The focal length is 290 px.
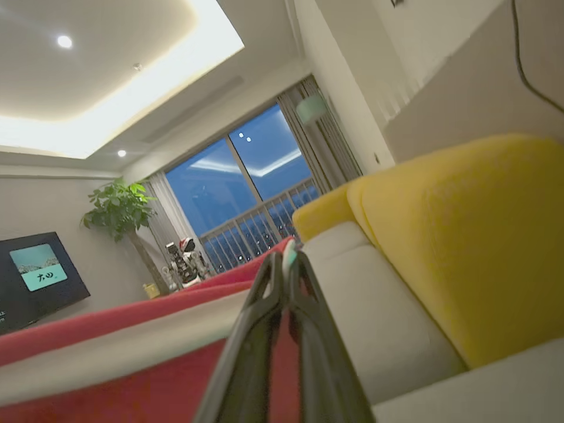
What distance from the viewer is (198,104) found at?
3276 mm

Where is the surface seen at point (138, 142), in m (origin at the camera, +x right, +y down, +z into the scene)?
(-1.686, -0.812, 3.408)

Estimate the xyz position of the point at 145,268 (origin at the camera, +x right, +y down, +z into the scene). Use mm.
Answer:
(-1543, 644, 3292)

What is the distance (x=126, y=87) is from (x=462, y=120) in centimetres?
278.7

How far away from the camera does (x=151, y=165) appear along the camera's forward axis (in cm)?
363.3

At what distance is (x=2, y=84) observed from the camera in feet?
6.55

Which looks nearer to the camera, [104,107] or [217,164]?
[104,107]

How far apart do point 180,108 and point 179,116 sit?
0.14 meters

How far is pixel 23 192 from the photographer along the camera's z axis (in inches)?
97.92

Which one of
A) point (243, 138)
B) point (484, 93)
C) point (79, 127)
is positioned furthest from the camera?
point (243, 138)

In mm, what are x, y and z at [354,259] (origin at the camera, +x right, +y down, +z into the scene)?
(361, 241, 1447)

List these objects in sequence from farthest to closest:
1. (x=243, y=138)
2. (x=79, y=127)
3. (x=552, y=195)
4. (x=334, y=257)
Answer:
(x=243, y=138) > (x=79, y=127) > (x=334, y=257) > (x=552, y=195)

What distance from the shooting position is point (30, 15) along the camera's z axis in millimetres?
1685

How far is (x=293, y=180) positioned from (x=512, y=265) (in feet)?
10.28

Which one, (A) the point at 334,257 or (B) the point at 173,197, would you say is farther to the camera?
(B) the point at 173,197

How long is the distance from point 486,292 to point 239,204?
338.1 centimetres

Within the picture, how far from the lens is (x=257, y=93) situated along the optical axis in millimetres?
3277

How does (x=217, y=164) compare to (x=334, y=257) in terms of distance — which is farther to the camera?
(x=217, y=164)

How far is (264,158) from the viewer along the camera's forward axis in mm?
3591

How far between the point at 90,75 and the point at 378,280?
2649 millimetres

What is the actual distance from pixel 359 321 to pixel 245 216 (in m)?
2.98

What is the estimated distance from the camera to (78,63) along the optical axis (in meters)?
2.16

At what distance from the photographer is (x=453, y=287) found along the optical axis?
496mm
